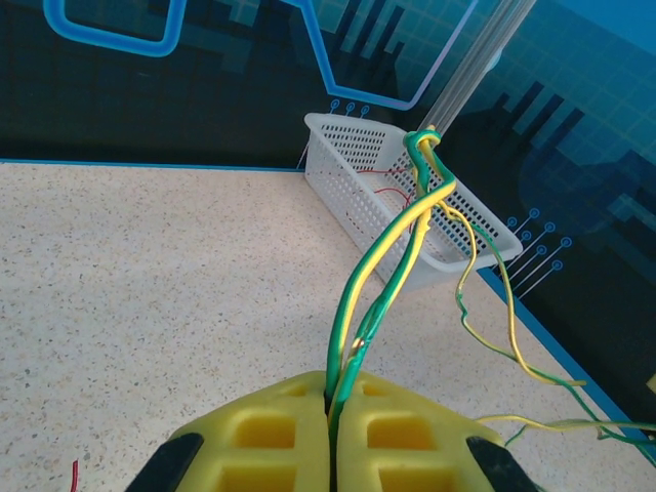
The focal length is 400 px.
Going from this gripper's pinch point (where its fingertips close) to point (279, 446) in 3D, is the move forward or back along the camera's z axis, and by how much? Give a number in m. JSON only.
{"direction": "back", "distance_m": 0.020}

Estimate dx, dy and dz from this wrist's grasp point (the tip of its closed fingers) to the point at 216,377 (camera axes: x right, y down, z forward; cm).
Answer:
(-10.5, 8.9, 27.8)

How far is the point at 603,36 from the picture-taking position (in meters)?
0.612

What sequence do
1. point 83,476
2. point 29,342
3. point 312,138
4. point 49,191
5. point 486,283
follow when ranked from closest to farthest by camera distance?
point 83,476
point 29,342
point 49,191
point 312,138
point 486,283

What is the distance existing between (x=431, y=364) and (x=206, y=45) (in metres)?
0.490

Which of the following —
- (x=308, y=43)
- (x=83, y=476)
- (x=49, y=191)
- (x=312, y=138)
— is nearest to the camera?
(x=83, y=476)

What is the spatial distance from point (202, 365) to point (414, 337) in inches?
11.06

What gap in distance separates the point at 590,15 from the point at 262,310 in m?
0.674

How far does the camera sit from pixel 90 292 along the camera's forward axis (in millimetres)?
376

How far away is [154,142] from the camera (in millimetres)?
551

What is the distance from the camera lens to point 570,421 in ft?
1.773

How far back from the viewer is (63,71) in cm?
43.1

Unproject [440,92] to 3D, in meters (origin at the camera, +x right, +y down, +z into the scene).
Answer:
(0.224, -0.305, 0.793)

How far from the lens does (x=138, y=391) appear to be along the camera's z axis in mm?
332

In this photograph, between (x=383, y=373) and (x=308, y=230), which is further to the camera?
(x=308, y=230)

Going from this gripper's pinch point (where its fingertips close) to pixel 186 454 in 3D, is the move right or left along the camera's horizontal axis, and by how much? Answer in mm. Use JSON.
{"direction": "left", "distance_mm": 22}

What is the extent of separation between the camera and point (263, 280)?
0.487 meters

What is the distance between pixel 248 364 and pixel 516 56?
69.5 cm

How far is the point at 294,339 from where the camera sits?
0.442 meters

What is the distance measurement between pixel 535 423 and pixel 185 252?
19.04 inches

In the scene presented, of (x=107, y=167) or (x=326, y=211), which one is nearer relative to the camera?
(x=107, y=167)

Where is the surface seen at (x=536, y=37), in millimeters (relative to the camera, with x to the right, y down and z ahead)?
(361, -359, 682)

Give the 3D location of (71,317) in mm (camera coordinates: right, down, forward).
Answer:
(-228, 64, 351)

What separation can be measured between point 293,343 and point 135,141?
0.346m

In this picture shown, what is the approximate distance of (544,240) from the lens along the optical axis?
27.69 inches

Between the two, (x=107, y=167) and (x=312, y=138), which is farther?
(x=312, y=138)

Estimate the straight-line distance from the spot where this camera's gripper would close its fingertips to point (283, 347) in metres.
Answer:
0.347
